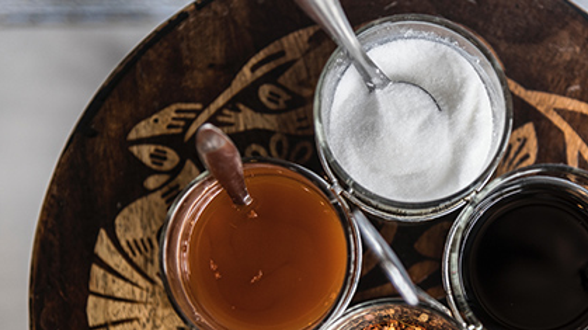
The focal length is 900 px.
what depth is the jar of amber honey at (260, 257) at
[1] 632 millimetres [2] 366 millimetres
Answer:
[2]
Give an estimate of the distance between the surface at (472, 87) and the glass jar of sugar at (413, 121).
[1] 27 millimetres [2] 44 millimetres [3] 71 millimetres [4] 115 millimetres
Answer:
[1]
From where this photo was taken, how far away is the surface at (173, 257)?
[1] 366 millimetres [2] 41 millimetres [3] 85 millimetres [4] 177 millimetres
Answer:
[1]
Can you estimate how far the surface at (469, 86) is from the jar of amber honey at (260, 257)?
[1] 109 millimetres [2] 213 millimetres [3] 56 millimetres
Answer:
[1]
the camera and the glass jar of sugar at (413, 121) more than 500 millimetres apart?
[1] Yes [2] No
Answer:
[2]
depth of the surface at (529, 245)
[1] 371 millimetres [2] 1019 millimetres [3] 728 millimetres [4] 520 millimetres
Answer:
[1]
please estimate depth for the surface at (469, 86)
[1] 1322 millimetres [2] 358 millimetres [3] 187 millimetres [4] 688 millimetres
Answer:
[2]
